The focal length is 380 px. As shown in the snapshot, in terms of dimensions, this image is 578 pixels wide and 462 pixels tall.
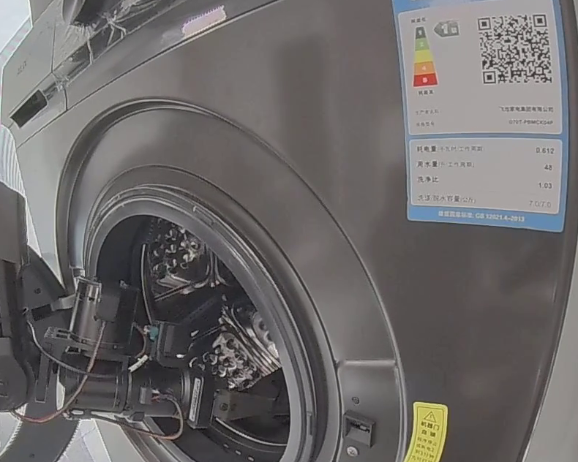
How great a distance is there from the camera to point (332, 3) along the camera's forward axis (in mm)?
173

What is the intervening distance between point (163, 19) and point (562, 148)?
22.8cm

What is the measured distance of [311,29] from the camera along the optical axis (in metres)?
0.18

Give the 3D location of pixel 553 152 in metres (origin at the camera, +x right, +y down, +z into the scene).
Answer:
(0.102, -0.034, 0.137)

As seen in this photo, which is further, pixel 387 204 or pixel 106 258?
pixel 106 258

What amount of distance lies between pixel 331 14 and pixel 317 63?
24mm

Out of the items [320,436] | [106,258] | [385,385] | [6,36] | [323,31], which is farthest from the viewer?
[6,36]

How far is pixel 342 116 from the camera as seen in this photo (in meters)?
0.18

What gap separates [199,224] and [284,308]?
0.281 ft

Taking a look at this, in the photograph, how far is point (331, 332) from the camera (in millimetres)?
224

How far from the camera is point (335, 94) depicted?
0.18m

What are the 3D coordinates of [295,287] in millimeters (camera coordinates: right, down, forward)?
(5, 35, 236)

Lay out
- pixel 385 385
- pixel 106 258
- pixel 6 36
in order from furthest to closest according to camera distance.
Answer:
pixel 6 36, pixel 106 258, pixel 385 385

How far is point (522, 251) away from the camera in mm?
150

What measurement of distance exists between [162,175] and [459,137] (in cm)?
21.2

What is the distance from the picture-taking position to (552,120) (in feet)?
0.44

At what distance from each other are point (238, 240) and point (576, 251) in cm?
18.9

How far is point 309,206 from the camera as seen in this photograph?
0.692 feet

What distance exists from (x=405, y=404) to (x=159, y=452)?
38.5cm

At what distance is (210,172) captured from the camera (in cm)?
25.4

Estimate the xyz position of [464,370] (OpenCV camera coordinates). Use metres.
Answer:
(0.088, 0.064, 0.172)

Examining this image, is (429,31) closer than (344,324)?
Yes

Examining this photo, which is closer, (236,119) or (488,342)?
(488,342)
